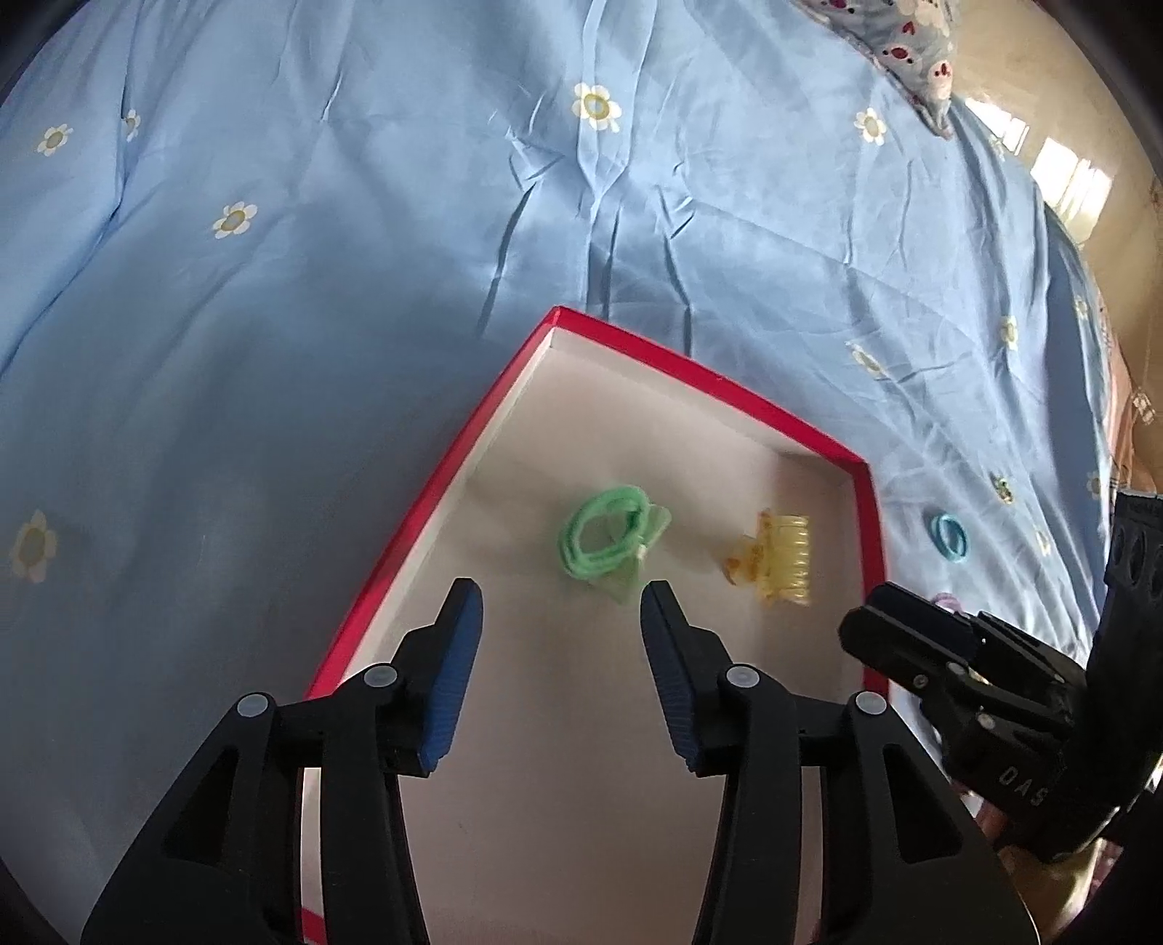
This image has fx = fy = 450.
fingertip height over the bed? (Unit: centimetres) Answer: 3.2 centimetres.
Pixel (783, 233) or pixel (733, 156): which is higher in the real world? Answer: Pixel (733, 156).
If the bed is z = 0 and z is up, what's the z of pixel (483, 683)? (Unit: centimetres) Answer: 0.0 centimetres.
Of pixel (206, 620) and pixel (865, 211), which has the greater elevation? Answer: Pixel (865, 211).
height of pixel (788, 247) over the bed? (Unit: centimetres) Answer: 4.0 centimetres.
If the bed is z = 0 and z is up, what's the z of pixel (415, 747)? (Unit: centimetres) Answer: 7.5 centimetres.
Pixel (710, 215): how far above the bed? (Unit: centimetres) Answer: 4.7 centimetres.
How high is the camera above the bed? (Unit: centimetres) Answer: 15.6 centimetres.
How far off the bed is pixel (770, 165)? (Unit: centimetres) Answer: 10.7 centimetres.
